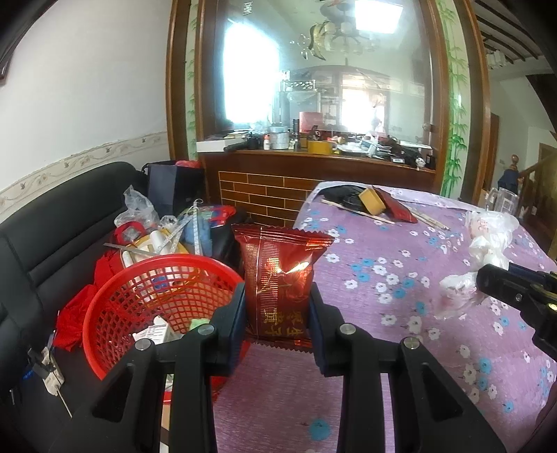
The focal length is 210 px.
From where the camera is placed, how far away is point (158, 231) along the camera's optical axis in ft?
2.618

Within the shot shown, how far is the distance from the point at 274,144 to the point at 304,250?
954 millimetres

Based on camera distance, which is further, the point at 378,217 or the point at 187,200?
the point at 187,200

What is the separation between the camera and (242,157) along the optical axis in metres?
0.995

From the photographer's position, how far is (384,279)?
28.8cm

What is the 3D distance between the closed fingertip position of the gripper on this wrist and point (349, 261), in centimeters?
23.4

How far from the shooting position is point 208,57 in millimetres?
874

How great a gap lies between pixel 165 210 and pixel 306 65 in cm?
102.3

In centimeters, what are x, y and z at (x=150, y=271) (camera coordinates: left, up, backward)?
(18.2, -5.6, -26.7)

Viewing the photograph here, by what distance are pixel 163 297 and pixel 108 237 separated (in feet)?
2.582

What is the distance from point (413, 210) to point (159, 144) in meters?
1.576

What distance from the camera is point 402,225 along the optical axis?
1.452 ft

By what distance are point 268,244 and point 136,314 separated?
26.5cm

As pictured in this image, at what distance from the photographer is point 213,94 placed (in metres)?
1.027

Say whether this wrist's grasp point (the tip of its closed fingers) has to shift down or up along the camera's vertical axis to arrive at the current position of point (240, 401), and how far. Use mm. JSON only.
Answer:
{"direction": "down", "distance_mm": 112}

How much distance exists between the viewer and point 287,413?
132mm

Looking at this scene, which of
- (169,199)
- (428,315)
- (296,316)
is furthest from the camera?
(169,199)

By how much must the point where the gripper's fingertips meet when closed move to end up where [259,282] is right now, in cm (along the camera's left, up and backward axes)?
(0.8, 1.2, 3.4)

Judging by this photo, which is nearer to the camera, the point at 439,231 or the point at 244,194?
the point at 439,231

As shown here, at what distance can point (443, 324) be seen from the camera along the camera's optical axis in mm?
197

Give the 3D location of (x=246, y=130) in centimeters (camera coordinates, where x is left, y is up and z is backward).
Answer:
(16.9, 57.8, -109.8)

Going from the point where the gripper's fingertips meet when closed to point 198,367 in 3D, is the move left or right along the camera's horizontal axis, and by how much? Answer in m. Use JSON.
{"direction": "left", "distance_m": 0.025}

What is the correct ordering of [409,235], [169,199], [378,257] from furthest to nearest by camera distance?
[169,199] → [409,235] → [378,257]

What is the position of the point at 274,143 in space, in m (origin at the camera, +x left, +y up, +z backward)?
(0.012, 0.421, -0.949)

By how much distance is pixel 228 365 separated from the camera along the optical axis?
0.066 metres

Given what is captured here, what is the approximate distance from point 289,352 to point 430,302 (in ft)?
0.690
